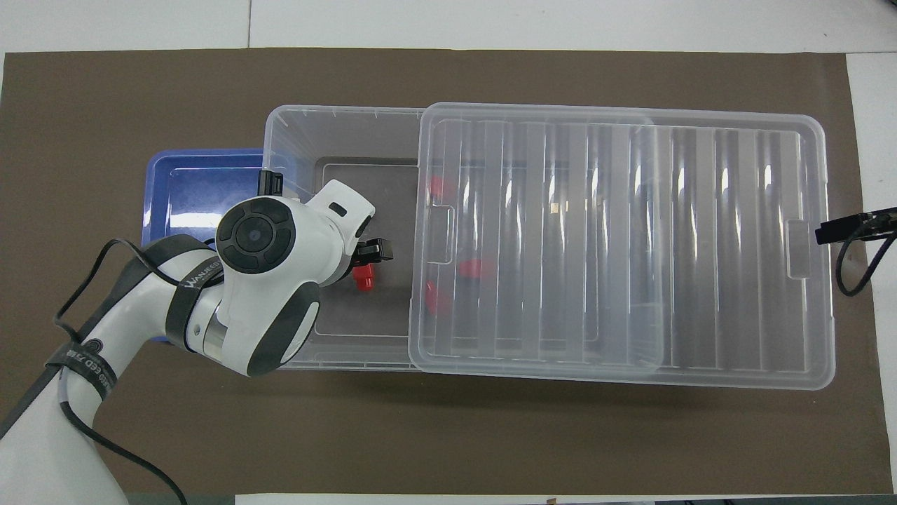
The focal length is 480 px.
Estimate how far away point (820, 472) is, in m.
0.81
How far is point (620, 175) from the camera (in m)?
0.69
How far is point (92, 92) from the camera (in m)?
0.89
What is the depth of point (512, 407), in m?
0.83
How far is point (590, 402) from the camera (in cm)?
82.9
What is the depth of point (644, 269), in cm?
67.9
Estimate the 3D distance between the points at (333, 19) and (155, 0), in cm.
34.4
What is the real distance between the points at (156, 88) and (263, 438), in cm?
66.5
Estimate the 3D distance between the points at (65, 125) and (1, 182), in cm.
15.4
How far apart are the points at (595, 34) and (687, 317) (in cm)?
56.0
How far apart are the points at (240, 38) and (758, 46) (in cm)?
97.6
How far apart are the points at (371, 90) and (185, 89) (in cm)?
34.3
